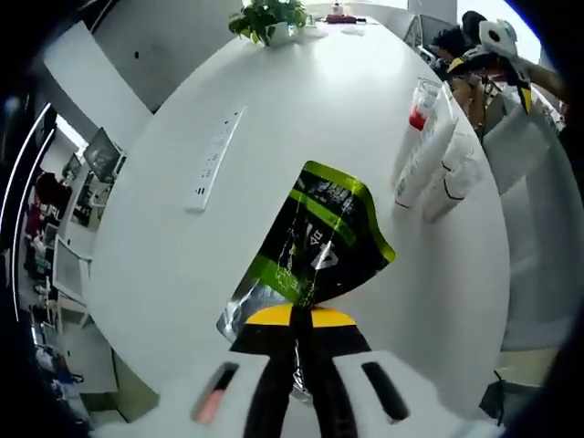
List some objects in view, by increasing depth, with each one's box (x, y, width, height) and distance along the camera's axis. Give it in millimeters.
white plastic tube: [422, 158, 60, 64]; 139 mm
red object: [409, 106, 17, 24]; 166 mm
white power strip: [185, 108, 60, 105]; 370 mm

